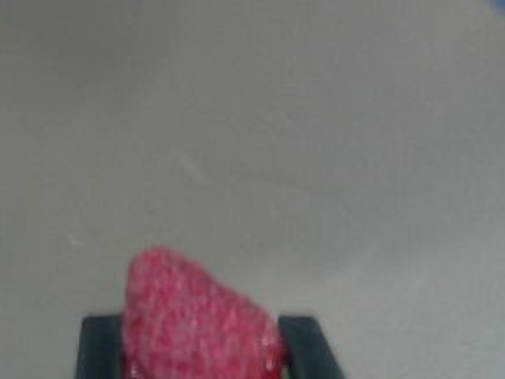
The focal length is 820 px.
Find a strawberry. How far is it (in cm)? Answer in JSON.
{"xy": [199, 348], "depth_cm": 13.4}
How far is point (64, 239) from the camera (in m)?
0.211
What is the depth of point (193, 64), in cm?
18.9
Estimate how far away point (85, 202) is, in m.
0.206
